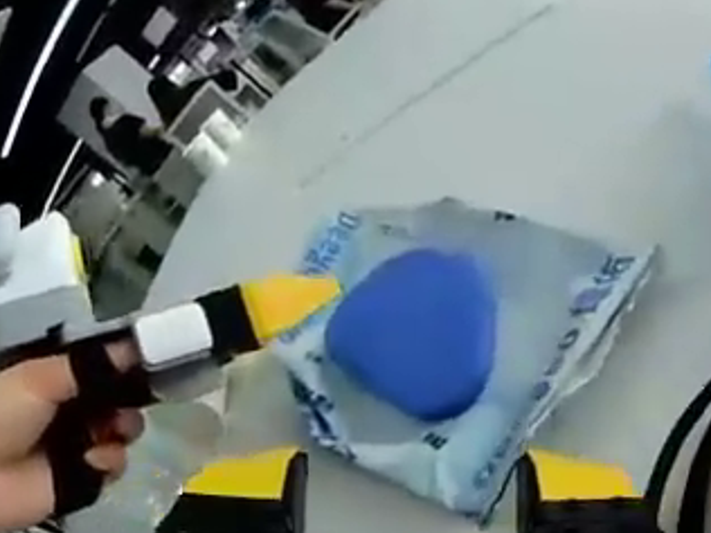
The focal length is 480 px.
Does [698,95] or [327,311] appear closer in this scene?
[698,95]

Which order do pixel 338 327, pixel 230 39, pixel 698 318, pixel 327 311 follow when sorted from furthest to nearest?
pixel 230 39 > pixel 327 311 > pixel 338 327 > pixel 698 318

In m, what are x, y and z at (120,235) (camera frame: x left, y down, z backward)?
(2.434, -0.301, -4.467)

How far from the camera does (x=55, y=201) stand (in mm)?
4809

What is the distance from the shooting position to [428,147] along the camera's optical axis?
0.321 m

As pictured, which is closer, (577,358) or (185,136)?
(577,358)

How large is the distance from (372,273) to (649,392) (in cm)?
15.7

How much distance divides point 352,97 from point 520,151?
1.146 feet

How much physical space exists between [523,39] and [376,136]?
0.152 m

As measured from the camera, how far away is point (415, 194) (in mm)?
295

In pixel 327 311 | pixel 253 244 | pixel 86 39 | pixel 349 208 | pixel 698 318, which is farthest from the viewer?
pixel 86 39

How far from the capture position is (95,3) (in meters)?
4.022

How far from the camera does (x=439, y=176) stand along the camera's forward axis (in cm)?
28.6

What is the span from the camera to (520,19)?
1.123ft

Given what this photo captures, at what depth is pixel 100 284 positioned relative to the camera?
4.577 metres

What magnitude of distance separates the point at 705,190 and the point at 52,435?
0.300 m

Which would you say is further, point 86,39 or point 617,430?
point 86,39

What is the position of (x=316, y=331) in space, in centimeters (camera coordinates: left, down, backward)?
(2.2, 3.7, -26.6)

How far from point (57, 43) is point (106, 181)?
5.460 ft

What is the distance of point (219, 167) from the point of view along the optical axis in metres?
0.960

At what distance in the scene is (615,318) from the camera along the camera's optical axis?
0.416ft

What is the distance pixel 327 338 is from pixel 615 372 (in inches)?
6.09

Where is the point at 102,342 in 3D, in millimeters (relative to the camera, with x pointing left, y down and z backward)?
(106, 32, -177)
